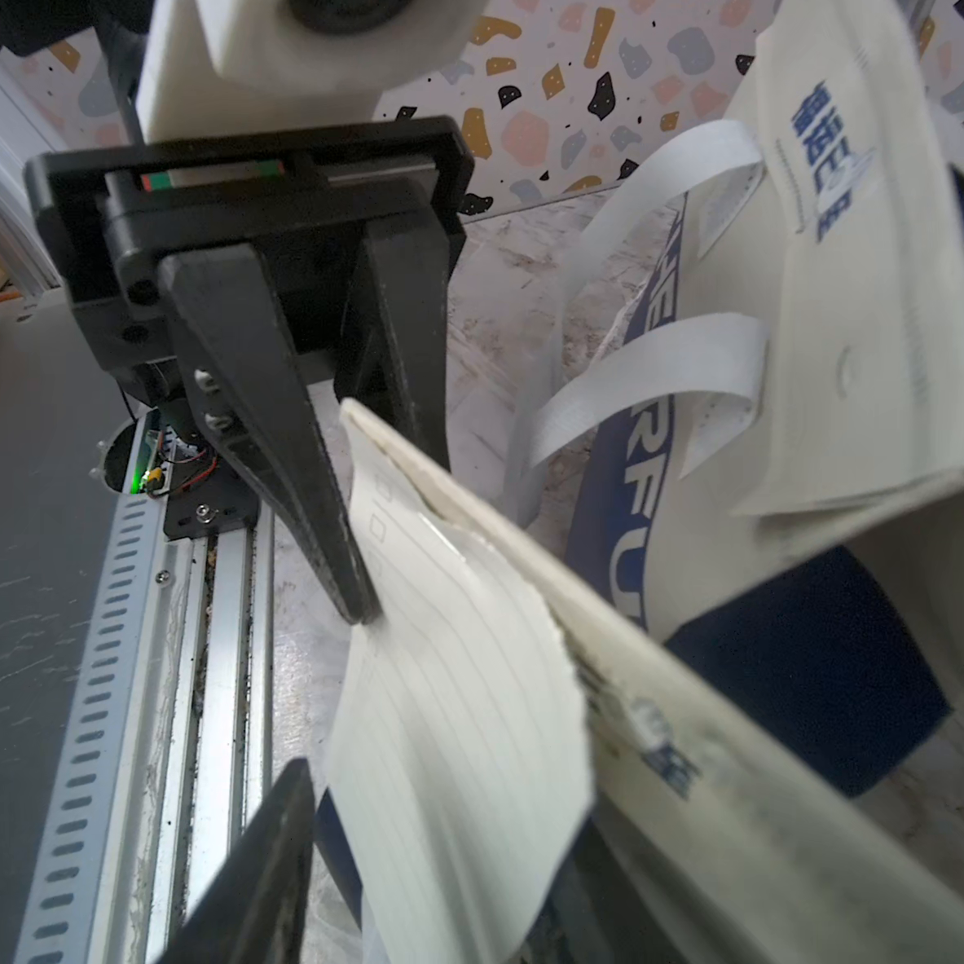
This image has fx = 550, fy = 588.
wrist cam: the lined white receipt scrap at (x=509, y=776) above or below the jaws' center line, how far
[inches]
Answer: up 0.6 in
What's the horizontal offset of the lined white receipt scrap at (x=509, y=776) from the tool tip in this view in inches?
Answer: right 0.5 in
